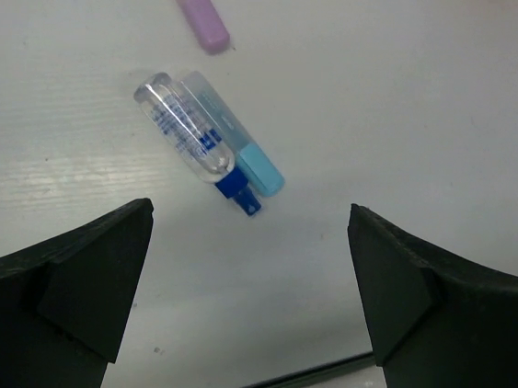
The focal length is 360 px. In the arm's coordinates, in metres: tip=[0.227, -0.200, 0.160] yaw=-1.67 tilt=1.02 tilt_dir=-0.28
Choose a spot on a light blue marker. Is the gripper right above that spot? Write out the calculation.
Light blue marker: pixel (253, 162)
Going straight down, the gripper lands at: (203, 209)
Offset right in the picture: about 0.036 m
Offset up in the picture: about 0.038 m
Picture right, in the arm's axes = (cos(yaw), sin(yaw)) = (cos(-1.67), sin(-1.67)) = (-0.099, -0.995)
Picture up, in the arm's axes = (-sin(yaw), cos(yaw)) = (0.995, -0.099)
Move = offset right * picture right + offset up * picture up = 0.036 * (-0.099, -0.995) + 0.038 * (0.995, -0.099) = (0.034, -0.040) m
Target = tip + move = (0.227, -0.200) + (0.034, -0.040) = (0.261, -0.240) m
Distance to move = sqrt(0.034^2 + (-0.040)^2) = 0.052 m
Lined up (within 0.02 m)? 0.052 >= 0.02, so no
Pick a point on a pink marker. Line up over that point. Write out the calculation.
Pink marker: pixel (201, 15)
Going straight down, the gripper lands at: (203, 209)
Offset right in the picture: about -0.007 m
Offset up in the picture: about 0.154 m
Picture right, in the arm's axes = (cos(yaw), sin(yaw)) = (cos(-1.67), sin(-1.67)) = (-0.099, -0.995)
Picture up, in the arm's axes = (-sin(yaw), cos(yaw)) = (0.995, -0.099)
Move = offset right * picture right + offset up * picture up = -0.007 * (-0.099, -0.995) + 0.154 * (0.995, -0.099) = (0.154, -0.008) m
Target = tip + move = (0.227, -0.200) + (0.154, -0.008) = (0.381, -0.208) m
Distance to move = sqrt(0.154^2 + (-0.008)^2) = 0.154 m
Lined up before moving (within 0.02 m)? 0.154 >= 0.02, so no
